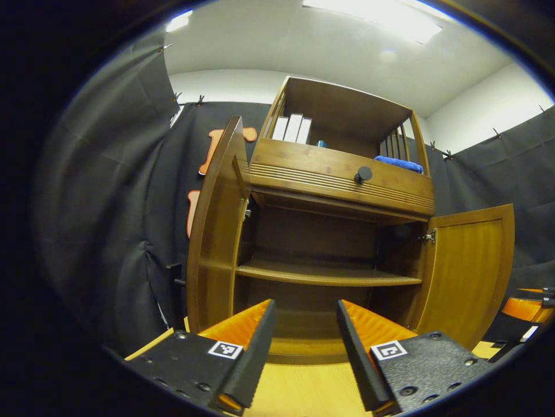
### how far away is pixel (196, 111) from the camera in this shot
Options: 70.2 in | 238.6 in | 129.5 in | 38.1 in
38.1 in

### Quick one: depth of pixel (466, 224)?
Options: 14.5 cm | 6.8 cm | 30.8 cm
30.8 cm

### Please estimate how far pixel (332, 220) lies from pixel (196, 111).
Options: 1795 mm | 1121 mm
1121 mm

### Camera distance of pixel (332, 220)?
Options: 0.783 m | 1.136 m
0.783 m

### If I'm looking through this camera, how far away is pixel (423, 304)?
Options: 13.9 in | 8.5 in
13.9 in

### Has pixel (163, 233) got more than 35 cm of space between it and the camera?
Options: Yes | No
Yes

